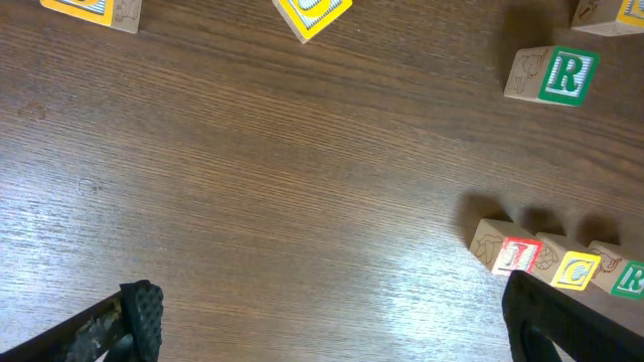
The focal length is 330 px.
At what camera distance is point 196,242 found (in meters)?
0.228

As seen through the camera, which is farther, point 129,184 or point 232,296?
point 232,296

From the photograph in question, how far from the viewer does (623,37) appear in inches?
8.47

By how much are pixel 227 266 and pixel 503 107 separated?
8.80 inches

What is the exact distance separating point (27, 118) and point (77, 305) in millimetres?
134

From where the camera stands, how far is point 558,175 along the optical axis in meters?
0.243

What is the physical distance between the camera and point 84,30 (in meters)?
0.180

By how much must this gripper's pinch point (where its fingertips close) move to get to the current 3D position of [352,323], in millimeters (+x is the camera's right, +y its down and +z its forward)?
(25, 82, 171)

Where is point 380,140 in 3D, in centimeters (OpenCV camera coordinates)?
(3.9, -2.8, 21.9)

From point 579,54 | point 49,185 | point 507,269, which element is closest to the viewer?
point 579,54

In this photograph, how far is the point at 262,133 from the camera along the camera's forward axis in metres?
0.209

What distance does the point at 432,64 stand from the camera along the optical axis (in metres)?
0.207

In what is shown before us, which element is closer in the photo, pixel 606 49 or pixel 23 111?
pixel 23 111

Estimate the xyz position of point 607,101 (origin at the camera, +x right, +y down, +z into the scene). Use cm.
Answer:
(20.1, -5.7, 22.8)

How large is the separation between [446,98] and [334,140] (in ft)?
0.259

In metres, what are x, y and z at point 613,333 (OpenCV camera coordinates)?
(0.054, 0.028, 0.060)

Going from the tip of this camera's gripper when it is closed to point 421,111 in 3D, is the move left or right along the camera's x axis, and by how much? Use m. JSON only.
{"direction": "right", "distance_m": 0.066}

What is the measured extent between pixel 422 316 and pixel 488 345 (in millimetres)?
76

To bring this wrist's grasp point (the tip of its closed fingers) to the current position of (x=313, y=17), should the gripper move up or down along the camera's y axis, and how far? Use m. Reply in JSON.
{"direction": "up", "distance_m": 0.116}

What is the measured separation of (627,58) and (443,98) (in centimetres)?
13.1

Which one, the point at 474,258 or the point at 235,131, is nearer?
the point at 235,131

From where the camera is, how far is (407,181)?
0.231m

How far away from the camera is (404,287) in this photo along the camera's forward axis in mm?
260

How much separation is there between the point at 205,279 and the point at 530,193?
0.251 m

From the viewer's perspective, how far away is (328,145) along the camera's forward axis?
21.7 cm

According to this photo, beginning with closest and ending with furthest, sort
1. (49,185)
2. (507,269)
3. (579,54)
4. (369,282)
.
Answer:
1. (579,54)
2. (49,185)
3. (507,269)
4. (369,282)

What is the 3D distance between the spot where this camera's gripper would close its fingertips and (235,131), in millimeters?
141
